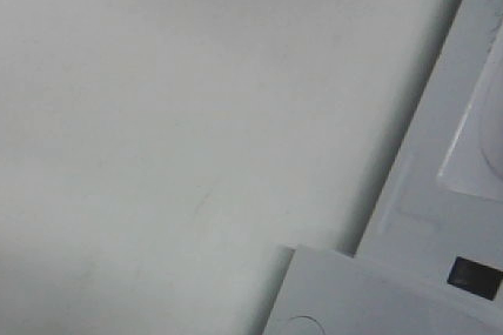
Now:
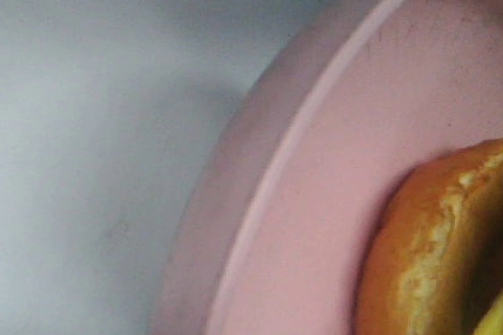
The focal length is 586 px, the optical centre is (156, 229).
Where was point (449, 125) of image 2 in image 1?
out of view
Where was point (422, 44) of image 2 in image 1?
out of view
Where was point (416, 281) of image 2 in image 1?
out of view
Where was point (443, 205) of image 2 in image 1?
out of view
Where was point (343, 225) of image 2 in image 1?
out of view
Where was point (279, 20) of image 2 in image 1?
out of view
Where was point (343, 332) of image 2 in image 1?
out of view
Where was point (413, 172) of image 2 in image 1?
out of view
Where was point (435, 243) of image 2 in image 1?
out of view
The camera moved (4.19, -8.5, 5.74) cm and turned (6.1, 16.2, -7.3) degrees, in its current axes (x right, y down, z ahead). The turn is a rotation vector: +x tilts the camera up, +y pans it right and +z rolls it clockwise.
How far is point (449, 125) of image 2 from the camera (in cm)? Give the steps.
Match in image 1: out of view, so can't triangulate
Estimated depth ≈ 16.1 cm
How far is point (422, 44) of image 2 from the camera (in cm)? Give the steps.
Match in image 1: out of view, so can't triangulate
Estimated depth ≈ 14.4 cm
